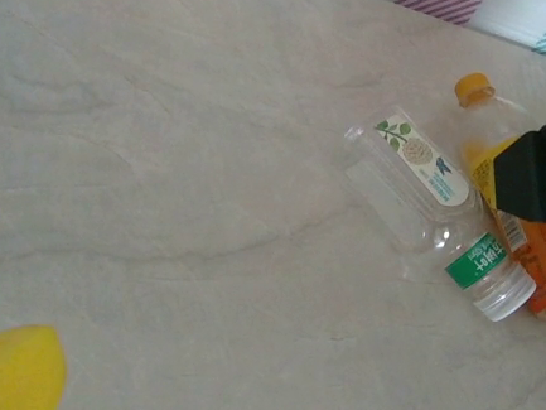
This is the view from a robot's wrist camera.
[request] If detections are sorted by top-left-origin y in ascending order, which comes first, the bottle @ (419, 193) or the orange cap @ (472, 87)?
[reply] The orange cap.
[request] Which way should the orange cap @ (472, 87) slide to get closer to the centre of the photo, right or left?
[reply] Left.
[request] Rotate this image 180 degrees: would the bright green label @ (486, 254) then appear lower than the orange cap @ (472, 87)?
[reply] No.
